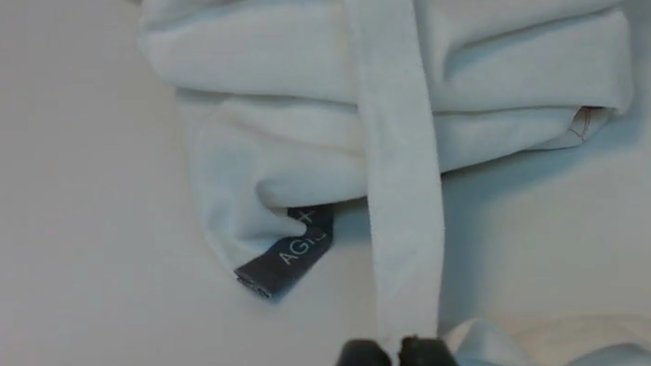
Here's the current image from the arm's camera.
Q1. Is it more than 60 centimeters from the camera to the spot at (646,327)?
A1. no

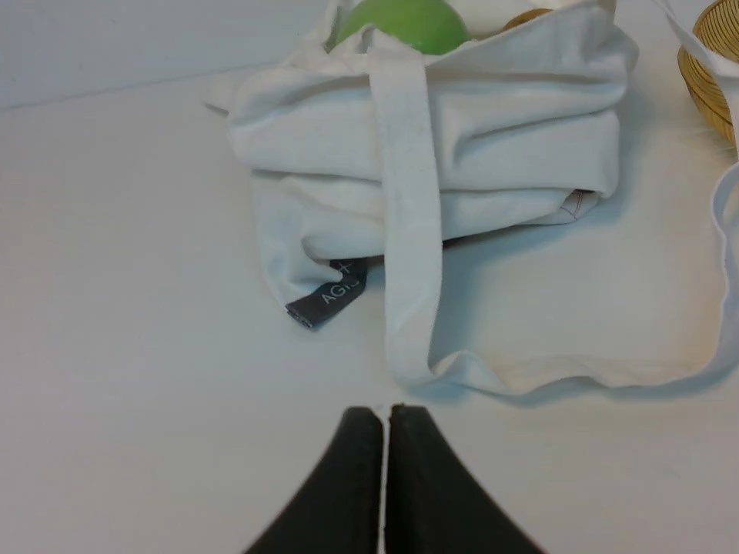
Q2. Is it more than 55 centimeters from the camera to the spot at (479,176)?
A2. no

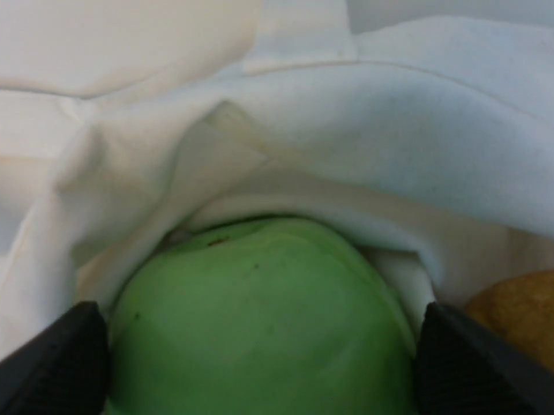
Q3. Is it more than 40 centimeters from the camera to the spot at (21,76)?
A3. no

